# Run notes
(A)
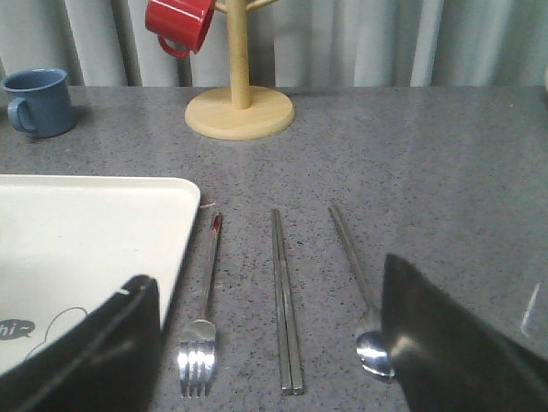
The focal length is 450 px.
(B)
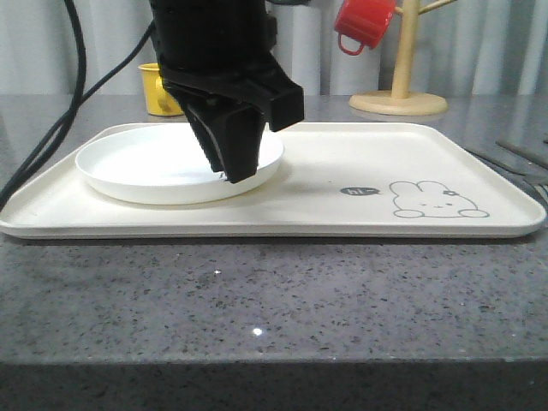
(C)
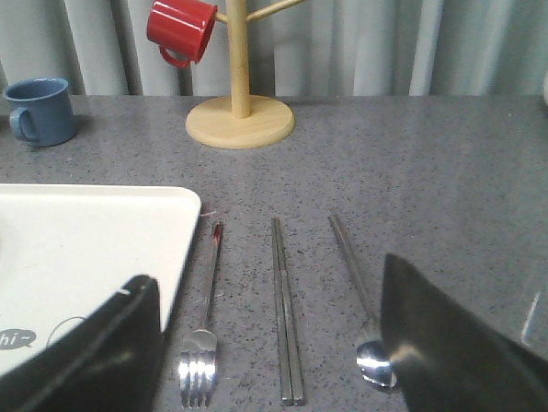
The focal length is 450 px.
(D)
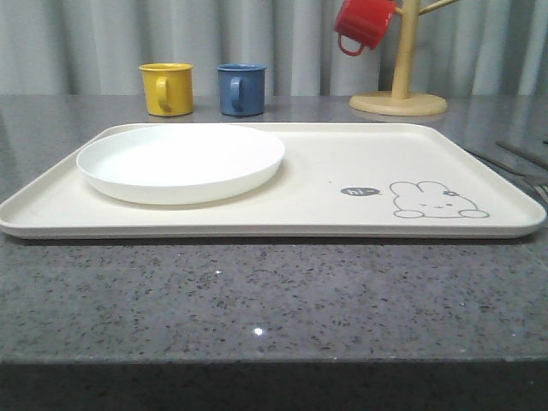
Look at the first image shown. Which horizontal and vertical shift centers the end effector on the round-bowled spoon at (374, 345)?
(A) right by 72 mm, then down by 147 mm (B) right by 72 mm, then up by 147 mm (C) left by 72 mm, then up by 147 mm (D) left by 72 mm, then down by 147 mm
A

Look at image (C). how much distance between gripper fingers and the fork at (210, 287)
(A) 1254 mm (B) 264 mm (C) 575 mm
B

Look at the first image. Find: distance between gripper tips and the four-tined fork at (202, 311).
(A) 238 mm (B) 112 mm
A

